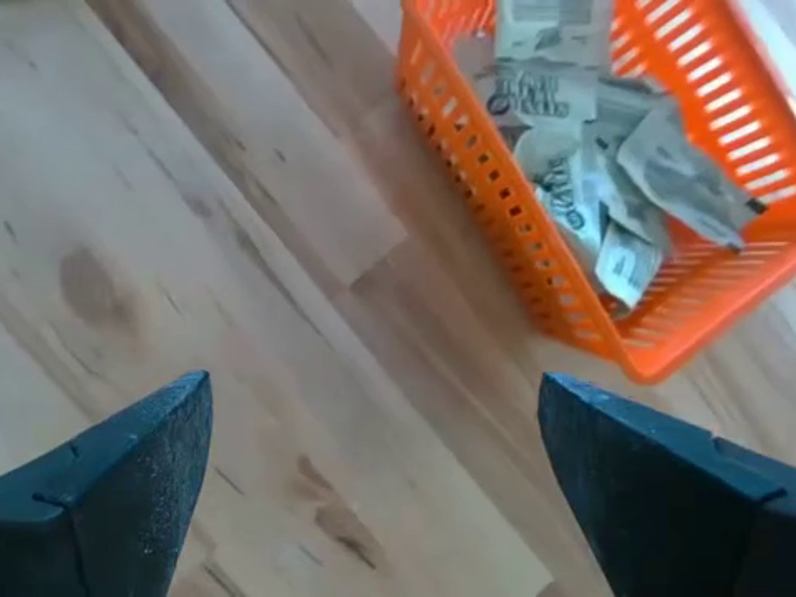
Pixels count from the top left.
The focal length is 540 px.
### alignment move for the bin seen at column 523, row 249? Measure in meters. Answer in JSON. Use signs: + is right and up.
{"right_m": 0.059, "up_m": 0.004}

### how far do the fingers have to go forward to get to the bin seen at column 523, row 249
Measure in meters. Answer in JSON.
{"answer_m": 0.095}

